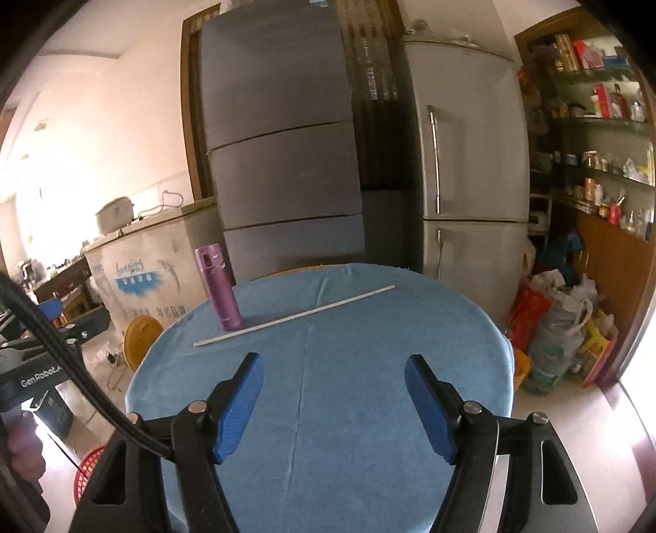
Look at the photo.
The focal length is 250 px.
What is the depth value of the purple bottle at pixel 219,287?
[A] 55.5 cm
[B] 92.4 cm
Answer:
A
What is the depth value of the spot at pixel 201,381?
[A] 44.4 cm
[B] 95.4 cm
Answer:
A
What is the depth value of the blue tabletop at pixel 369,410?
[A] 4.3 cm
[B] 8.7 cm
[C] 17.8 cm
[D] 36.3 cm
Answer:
D
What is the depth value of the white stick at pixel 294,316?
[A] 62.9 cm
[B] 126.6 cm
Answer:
A
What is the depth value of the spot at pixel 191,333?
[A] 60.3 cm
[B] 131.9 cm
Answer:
A
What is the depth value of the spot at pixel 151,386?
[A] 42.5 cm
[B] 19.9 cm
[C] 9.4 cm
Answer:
A
